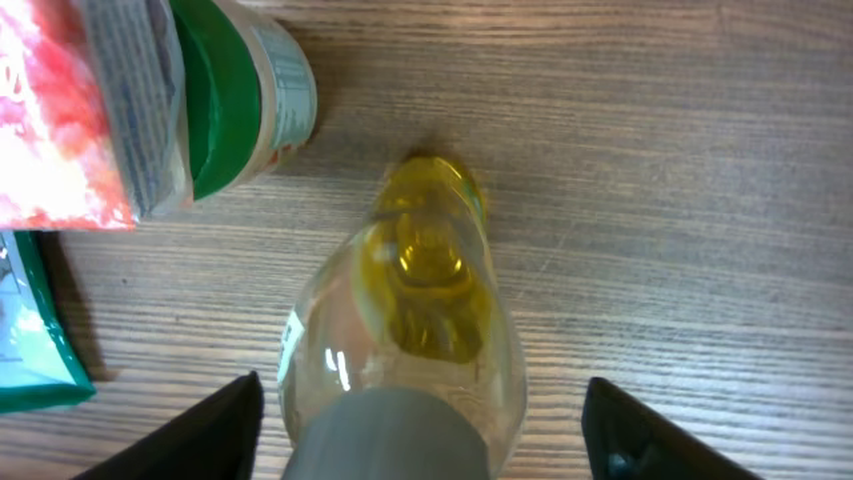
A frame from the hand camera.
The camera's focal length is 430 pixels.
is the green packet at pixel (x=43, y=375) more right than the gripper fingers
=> No.
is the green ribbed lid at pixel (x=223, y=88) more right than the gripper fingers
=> No.
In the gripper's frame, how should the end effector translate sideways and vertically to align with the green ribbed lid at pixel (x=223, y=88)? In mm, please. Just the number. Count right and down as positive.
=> -50, -61
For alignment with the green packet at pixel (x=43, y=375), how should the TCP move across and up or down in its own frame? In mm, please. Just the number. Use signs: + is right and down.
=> -209, 94
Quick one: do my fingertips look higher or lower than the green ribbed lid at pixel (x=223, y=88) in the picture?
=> Lower.
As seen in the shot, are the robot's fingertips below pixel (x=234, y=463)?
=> No.
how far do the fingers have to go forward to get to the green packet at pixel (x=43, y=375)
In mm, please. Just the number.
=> 109
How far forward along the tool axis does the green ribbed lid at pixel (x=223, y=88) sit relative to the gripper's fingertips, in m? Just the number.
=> 0.04
